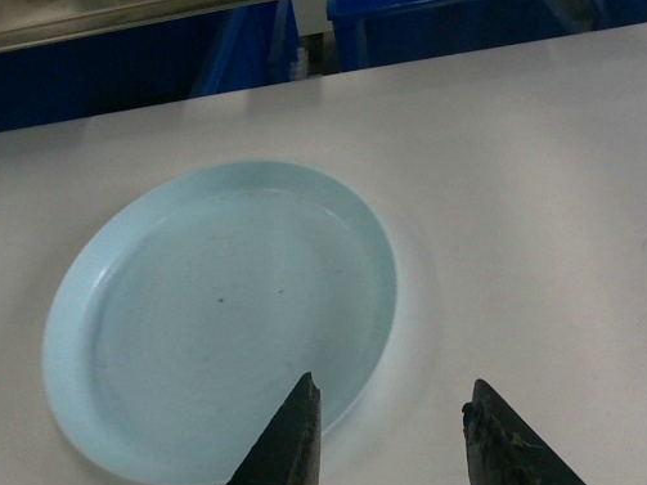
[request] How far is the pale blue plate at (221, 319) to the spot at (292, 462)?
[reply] about 21.0 centimetres
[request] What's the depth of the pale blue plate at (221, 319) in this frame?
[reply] about 27.6 centimetres
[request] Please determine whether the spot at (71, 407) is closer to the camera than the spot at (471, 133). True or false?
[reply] true
